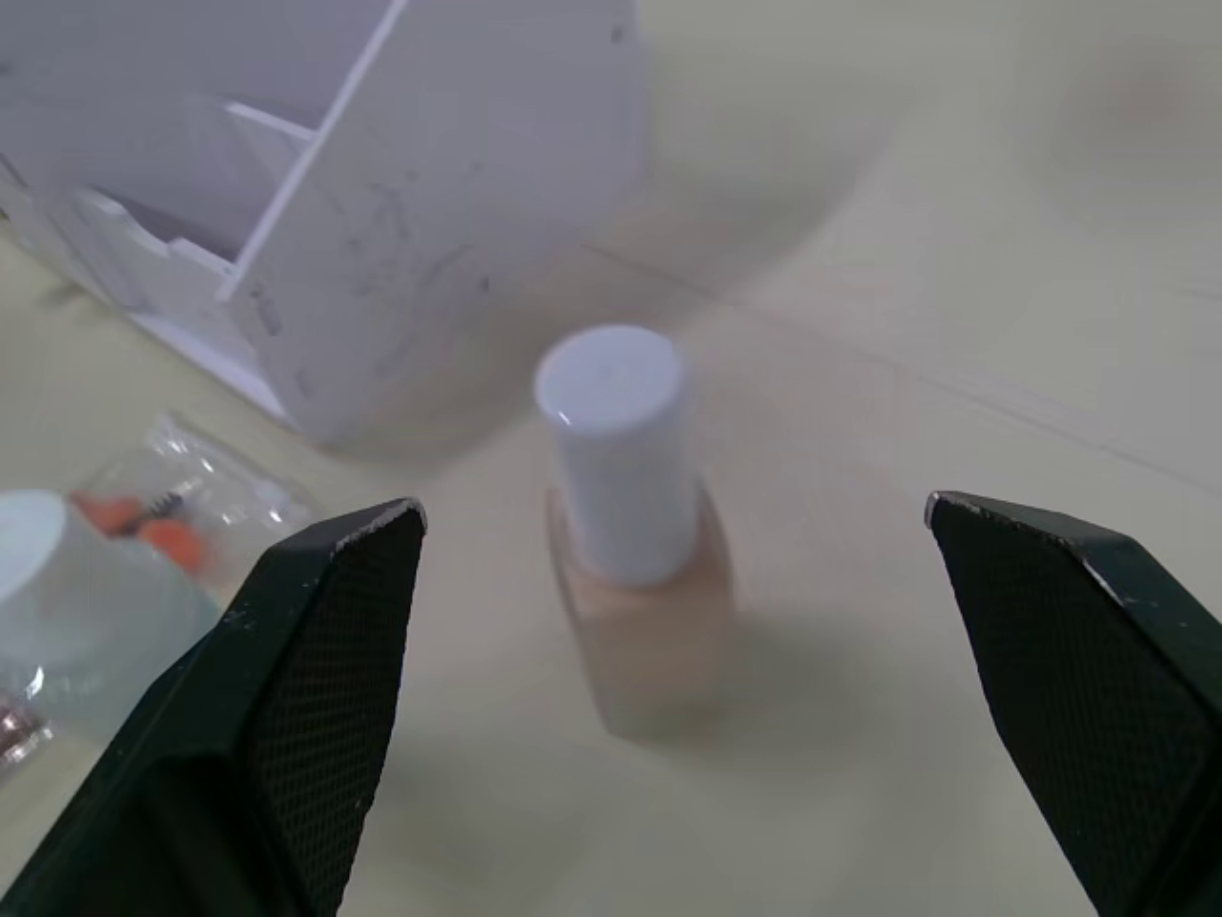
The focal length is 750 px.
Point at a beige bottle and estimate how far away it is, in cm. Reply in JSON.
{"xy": [634, 526], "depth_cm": 12.7}
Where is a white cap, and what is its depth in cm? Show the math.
Position in the image: (613, 381)
Opposite edges: (560, 472), (684, 441)
Size in the image = √((684 - 560)² + (472 - 441)²) = 128 px
True size ≈ 2.1 cm
Distance from the camera = focal length × true size / size in the image = 750 × 2.1 / 128 = 12.3 cm
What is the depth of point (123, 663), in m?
0.12
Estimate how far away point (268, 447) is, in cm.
25.4
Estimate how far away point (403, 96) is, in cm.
21.5
